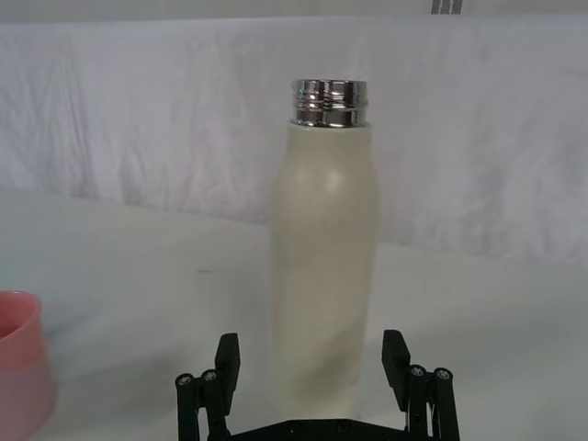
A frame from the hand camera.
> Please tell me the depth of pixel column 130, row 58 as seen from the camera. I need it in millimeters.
~624 mm.
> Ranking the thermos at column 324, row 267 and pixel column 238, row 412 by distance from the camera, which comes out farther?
Pixel column 238, row 412.
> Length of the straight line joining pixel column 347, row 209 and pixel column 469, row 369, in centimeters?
~22.1 cm.
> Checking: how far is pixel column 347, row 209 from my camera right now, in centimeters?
~17.6 cm.
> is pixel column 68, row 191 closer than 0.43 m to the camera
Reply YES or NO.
NO.
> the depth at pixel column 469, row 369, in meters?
~0.306 m.
